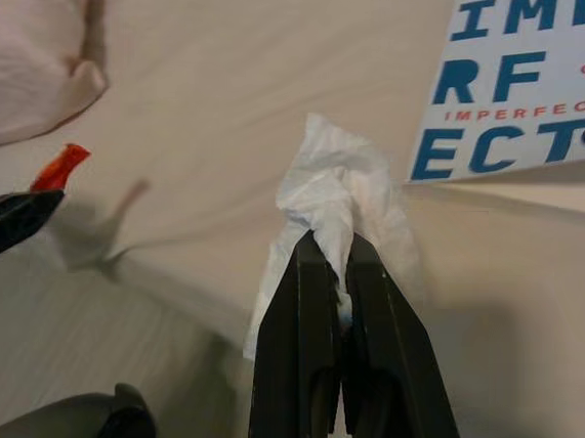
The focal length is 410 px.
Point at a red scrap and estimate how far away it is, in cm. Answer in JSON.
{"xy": [61, 167], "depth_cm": 27.2}
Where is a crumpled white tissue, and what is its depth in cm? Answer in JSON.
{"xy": [338, 192], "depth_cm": 10.8}
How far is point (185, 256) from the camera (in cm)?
29.5
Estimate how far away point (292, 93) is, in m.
0.330
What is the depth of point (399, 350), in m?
0.068
